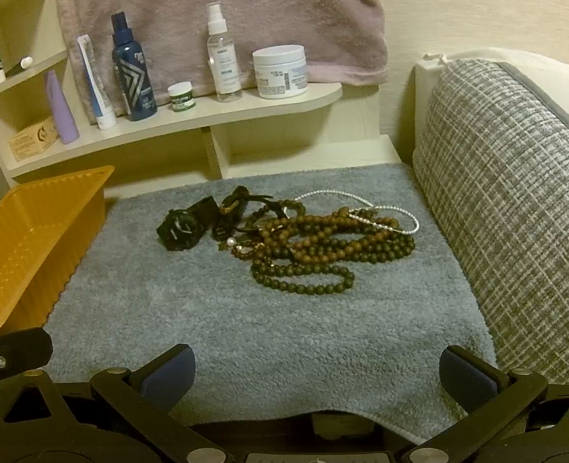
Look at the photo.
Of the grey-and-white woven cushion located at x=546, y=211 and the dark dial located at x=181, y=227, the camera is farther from the dark dial.
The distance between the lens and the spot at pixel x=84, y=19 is 40.0cm.
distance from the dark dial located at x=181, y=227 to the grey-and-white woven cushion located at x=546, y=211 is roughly 33.3cm
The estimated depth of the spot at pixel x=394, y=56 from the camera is 48.3cm.
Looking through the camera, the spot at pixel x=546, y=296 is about 21.8cm away.
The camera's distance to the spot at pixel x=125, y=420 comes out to 6.5cm.
